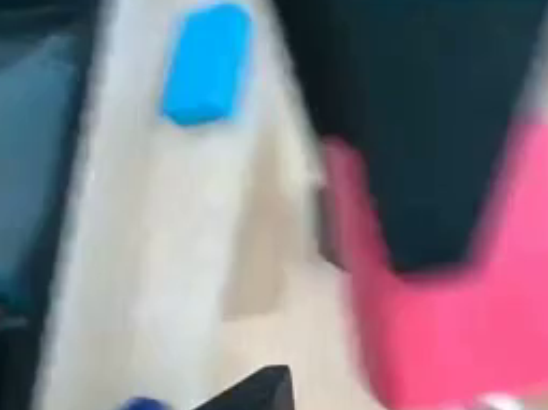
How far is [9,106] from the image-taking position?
7.072ft

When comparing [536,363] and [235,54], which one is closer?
[536,363]

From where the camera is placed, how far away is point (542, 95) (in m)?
0.274

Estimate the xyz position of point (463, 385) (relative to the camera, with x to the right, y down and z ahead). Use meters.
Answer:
(0.027, 0.025, 0.094)

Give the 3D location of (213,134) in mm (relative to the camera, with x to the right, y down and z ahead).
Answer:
(-28, -35, 369)

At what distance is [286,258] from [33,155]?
179.1 cm

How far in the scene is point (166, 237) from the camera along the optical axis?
35.4cm

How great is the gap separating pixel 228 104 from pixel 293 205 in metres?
0.072

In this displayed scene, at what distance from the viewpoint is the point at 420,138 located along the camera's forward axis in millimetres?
84

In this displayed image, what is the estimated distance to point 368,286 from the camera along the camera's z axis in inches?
3.74

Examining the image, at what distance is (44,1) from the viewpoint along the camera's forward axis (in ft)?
4.187

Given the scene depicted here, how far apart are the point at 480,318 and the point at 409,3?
43mm

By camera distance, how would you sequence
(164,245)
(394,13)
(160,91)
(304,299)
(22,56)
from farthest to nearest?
(22,56)
(160,91)
(164,245)
(304,299)
(394,13)

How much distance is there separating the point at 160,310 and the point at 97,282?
46mm

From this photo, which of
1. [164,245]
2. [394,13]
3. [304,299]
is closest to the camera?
[394,13]

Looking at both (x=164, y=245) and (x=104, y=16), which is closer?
(x=164, y=245)

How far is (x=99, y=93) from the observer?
43.6cm

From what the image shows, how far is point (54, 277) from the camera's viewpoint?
384 millimetres

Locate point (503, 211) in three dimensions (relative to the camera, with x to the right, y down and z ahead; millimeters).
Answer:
(31, 1, 90)

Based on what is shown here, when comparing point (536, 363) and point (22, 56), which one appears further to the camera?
point (22, 56)

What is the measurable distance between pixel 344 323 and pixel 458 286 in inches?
7.45

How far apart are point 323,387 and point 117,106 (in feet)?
0.727

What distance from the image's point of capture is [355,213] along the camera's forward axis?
9.6cm
